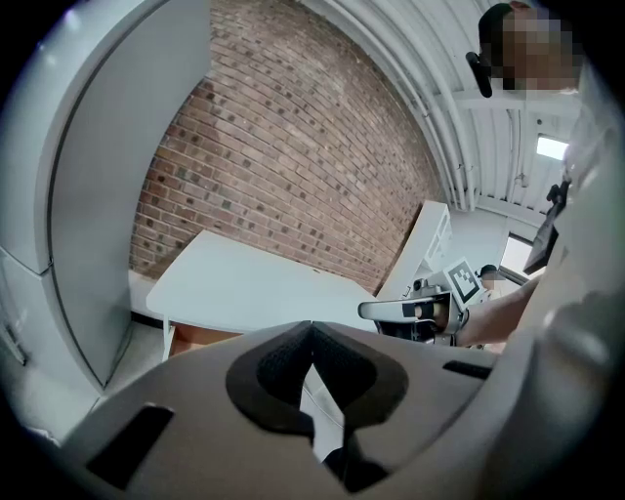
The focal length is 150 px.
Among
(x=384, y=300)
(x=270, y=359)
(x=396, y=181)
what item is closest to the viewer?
(x=270, y=359)

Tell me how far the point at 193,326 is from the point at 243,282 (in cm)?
20.1

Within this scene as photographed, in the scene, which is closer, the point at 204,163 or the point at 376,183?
the point at 204,163

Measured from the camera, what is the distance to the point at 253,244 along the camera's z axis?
2.756 feet

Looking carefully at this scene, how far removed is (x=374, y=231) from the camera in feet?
4.201

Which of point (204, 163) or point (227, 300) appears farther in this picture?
point (204, 163)

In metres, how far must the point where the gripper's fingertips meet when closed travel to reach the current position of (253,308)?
0.325

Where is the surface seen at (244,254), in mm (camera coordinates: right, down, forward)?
(-321, 16, 685)

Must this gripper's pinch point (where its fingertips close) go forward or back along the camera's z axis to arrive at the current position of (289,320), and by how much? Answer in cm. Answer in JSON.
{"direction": "forward", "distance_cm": 29.0}

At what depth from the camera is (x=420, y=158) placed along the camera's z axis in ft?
4.192

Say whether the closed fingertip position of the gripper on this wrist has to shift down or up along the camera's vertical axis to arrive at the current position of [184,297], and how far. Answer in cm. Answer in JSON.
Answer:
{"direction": "down", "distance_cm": 5.0}

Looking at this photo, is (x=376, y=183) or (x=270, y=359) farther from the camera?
(x=376, y=183)

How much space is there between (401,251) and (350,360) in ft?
6.314

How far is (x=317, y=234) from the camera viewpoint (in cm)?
102.0

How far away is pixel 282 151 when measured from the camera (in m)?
0.722

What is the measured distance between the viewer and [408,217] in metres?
1.487

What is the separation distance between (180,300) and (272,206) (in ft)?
2.214

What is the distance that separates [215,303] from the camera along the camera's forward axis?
30.8 cm

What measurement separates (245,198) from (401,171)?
139.6 cm

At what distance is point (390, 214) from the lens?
4.287ft

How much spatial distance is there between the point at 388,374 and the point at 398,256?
75.66 inches

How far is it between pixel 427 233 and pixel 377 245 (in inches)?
24.54

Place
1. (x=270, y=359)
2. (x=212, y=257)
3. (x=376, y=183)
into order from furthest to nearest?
(x=376, y=183) → (x=212, y=257) → (x=270, y=359)

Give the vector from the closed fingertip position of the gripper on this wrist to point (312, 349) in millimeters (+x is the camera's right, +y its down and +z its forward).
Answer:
(-7, 21, -9)

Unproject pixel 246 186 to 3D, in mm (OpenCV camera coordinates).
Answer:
(-338, -344, 711)

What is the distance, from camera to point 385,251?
1471 mm

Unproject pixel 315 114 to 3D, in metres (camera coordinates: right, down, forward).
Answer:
(0.032, -0.823, 0.706)
